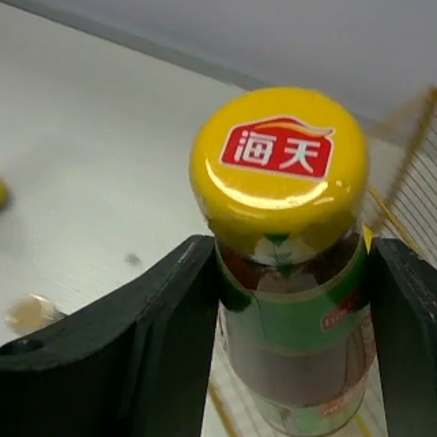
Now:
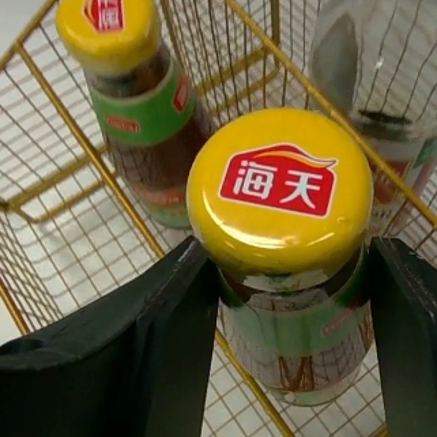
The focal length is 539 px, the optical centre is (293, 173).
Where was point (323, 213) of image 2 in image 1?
moved
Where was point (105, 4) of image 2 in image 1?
hidden
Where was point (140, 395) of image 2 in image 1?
on the gripper
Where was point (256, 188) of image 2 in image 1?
moved
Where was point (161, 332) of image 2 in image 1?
on the gripper
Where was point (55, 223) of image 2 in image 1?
hidden
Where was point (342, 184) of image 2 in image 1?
moved
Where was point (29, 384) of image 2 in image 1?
on the gripper
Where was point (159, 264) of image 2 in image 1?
on the gripper
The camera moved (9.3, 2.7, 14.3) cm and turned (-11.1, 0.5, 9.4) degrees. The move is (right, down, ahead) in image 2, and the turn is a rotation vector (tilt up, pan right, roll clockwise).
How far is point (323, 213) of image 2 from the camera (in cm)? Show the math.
Match in image 1: it moved, so can't triangulate
Depth by eye ≈ 9.2 cm
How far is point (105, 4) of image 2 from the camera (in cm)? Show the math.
Match in image 1: hidden, so can't triangulate
Depth by eye ≈ 17.4 cm
